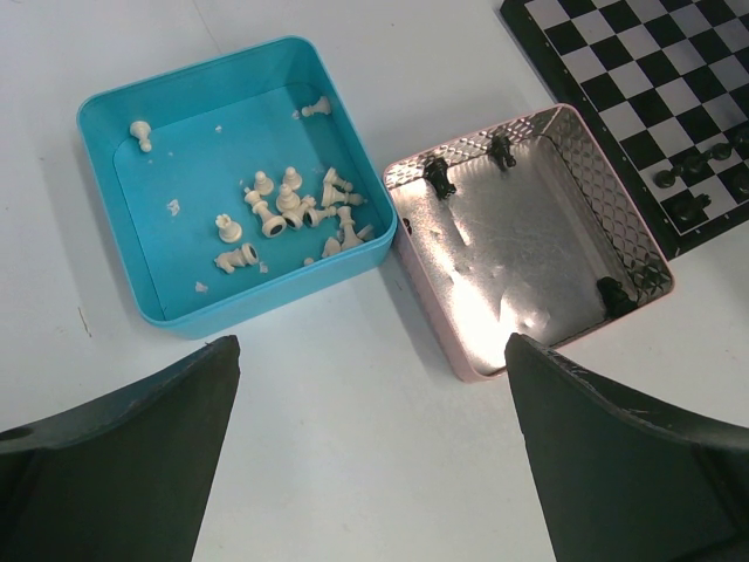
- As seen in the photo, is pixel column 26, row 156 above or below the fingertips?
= above
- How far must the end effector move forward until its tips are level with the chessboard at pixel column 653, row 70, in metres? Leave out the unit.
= 0.334
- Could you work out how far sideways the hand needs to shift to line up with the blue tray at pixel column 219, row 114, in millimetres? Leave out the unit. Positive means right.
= -133
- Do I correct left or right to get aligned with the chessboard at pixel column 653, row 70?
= right
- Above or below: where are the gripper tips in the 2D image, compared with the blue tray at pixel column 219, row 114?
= below
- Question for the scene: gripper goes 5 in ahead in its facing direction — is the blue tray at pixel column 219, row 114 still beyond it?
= yep
